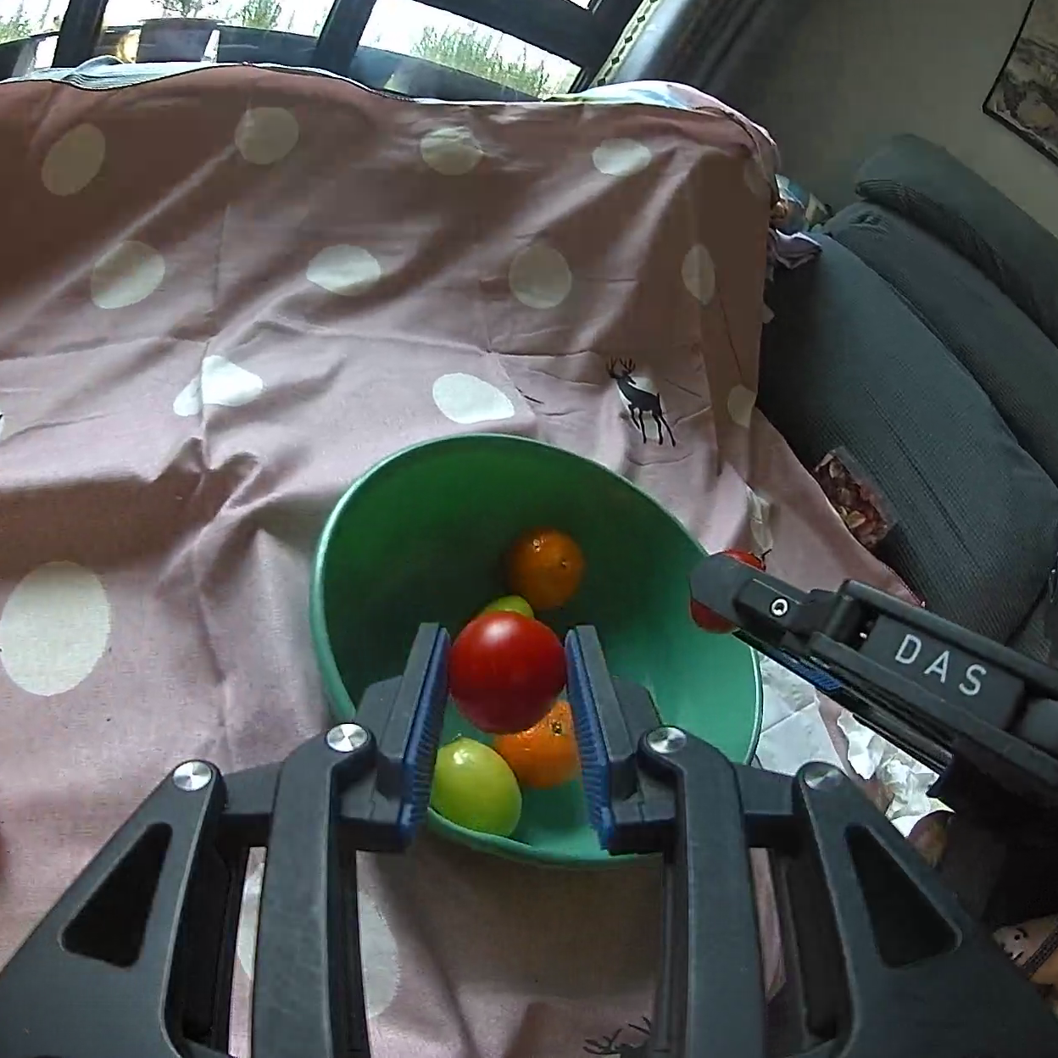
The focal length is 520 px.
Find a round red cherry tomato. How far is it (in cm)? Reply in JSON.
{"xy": [504, 669], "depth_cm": 11.0}
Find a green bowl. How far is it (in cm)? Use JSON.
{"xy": [415, 539], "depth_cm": 26.4}
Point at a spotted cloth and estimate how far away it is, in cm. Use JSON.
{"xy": [132, 329], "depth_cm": 29.3}
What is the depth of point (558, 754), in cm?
20.1
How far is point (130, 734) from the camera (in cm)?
16.0
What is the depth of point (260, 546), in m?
0.216
